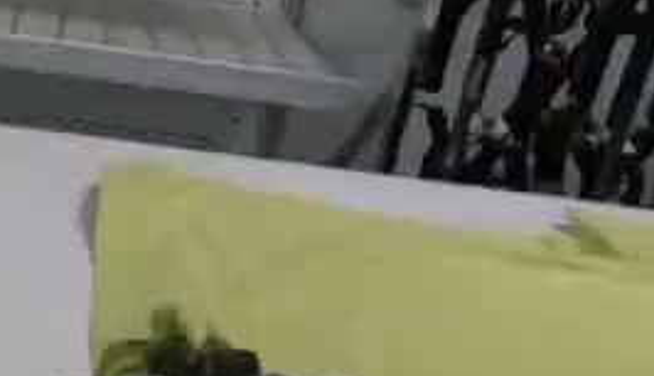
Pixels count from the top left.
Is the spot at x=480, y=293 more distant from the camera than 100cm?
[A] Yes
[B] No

B

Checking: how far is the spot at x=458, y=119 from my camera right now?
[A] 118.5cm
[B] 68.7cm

A

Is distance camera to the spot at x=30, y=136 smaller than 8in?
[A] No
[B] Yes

A

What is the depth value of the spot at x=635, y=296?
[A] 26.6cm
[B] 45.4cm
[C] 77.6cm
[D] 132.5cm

B

